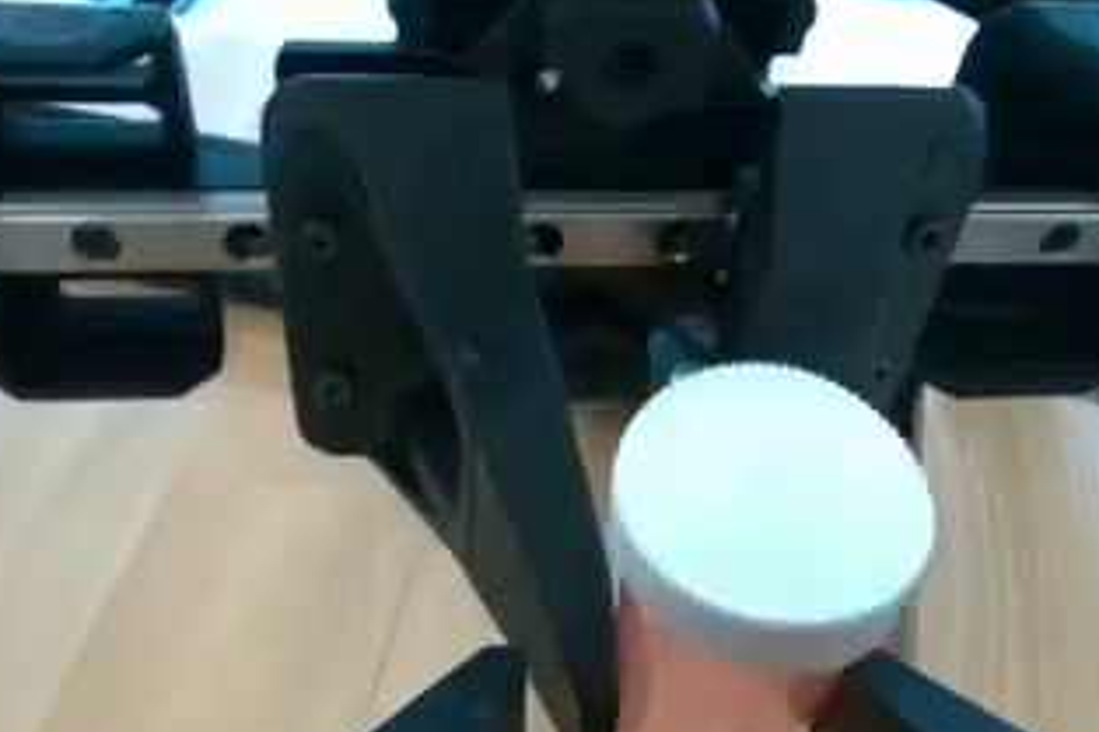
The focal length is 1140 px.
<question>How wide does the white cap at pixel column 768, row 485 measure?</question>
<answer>About 0.027 metres.</answer>
